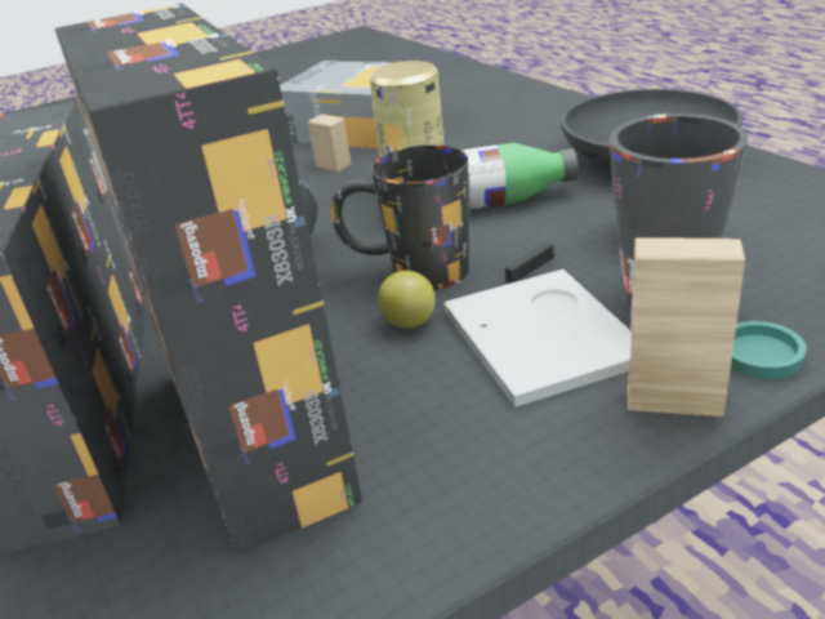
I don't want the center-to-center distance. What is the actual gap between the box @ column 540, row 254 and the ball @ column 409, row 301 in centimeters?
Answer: ~7.1 cm
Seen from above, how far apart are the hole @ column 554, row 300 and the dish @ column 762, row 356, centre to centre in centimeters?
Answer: ~14.7 cm
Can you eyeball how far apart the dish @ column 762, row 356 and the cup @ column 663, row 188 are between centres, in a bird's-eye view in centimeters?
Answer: ~9.0 cm
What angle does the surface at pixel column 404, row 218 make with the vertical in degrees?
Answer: ~4 deg
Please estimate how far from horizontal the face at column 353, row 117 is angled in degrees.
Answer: ~90 deg
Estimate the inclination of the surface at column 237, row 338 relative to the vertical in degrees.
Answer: ~0 deg
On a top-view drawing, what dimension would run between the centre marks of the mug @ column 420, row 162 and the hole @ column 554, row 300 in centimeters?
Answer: ~12.1 cm
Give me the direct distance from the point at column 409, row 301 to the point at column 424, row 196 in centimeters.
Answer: ~8.1 cm
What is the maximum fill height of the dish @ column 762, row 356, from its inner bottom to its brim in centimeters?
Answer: ~0.8 cm
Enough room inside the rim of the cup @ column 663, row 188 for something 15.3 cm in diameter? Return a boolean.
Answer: false
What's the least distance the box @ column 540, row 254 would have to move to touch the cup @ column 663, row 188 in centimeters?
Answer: ~7.4 cm
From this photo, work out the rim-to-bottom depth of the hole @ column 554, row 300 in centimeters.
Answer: ~0.5 cm
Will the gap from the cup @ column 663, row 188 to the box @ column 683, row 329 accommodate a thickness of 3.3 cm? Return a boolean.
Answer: true
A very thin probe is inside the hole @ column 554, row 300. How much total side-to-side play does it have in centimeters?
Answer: ~3.5 cm
